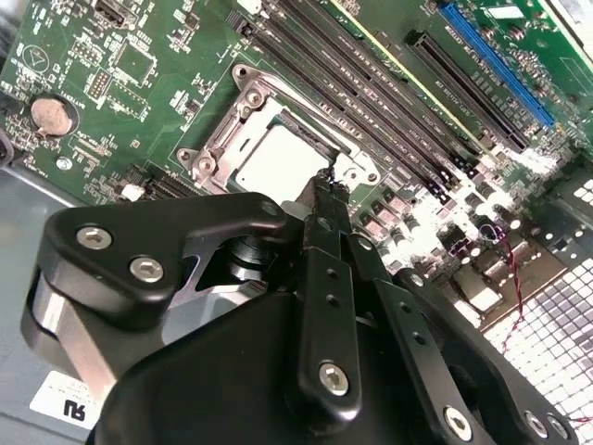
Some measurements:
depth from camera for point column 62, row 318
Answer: Approximately 0.072 metres.
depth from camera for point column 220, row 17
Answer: Approximately 0.175 metres.
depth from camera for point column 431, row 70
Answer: Approximately 0.189 metres.
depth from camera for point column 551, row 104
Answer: Approximately 0.178 metres.
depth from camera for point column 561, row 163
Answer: Approximately 0.219 metres.
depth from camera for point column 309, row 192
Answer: Approximately 0.157 metres.
